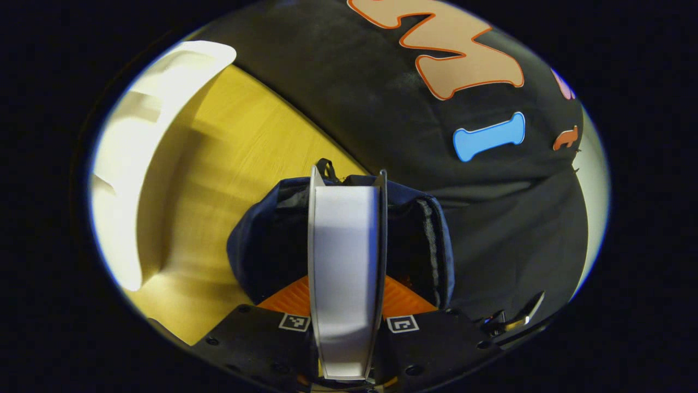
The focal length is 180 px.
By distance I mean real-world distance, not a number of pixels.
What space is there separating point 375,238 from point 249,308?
0.080 metres

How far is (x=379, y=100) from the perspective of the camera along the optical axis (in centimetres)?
33.3

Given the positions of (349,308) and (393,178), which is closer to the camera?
(349,308)

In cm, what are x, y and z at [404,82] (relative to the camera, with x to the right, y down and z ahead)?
(11.3, -27.9, 26.9)

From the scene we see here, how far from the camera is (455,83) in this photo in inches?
9.14

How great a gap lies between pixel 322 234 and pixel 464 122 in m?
0.441

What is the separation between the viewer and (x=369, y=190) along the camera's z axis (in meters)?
0.088

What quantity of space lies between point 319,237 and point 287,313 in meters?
0.051

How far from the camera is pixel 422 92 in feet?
0.935

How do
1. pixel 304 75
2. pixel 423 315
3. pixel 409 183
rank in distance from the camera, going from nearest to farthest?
pixel 423 315, pixel 304 75, pixel 409 183

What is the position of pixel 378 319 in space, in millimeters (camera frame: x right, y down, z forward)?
(14, 66, 67)

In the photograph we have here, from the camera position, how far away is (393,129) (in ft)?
1.284

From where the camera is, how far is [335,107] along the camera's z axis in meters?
0.367

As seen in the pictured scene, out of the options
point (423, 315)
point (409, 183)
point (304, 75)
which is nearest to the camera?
point (423, 315)

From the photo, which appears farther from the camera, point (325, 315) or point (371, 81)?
point (371, 81)

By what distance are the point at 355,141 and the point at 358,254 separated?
429 mm

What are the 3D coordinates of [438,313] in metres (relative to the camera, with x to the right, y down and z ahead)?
(0.045, 0.065, 0.063)

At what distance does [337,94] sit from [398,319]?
432mm

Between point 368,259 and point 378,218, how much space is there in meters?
0.023

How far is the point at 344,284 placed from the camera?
3.03 inches

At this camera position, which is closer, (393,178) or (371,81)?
(371,81)

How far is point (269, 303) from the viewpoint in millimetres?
75

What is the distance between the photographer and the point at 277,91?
33.5cm
